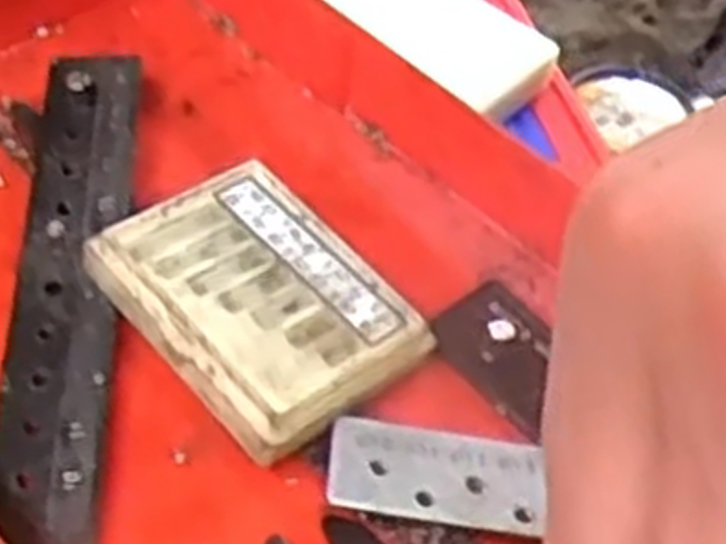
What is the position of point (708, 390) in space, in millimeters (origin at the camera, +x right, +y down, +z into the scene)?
(37, 12, 154)

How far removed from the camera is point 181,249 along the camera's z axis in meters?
0.252

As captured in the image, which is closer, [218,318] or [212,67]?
[218,318]

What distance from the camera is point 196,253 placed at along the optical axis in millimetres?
252

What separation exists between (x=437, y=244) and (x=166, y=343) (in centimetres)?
6.5

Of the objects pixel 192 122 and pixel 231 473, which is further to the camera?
pixel 192 122

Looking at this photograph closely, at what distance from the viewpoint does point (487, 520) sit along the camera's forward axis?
23.2 cm

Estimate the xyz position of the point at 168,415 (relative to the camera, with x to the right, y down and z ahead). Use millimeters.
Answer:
(-34, 25, 242)

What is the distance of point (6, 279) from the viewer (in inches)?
10.08

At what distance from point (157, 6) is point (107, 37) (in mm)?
16

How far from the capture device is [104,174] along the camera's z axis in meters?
0.271

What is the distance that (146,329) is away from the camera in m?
0.243

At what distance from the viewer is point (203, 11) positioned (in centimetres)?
31.4

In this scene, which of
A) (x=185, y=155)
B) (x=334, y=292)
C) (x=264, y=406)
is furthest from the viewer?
(x=185, y=155)

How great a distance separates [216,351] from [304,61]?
86mm

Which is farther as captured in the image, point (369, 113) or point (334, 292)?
point (369, 113)

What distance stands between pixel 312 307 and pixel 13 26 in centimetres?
10.1

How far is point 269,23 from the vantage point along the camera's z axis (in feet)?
0.983

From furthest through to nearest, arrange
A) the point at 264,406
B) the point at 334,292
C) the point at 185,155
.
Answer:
the point at 185,155, the point at 334,292, the point at 264,406

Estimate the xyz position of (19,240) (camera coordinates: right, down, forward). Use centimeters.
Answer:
(-6.7, -0.6, 26.4)

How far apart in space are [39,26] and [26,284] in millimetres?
76

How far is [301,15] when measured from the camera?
29.3 centimetres

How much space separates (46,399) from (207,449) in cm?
2.9
